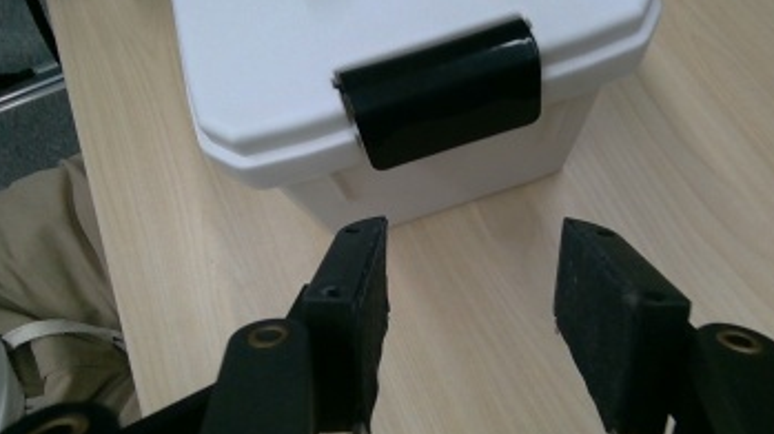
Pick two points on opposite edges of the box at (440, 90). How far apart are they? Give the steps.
Real span ~ 15.3 cm
Endpoints: (187, 90), (595, 90)
Apparent span = 595 - 187 = 408 px
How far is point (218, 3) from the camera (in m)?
0.182
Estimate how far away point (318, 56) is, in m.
0.170
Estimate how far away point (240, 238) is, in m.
0.308
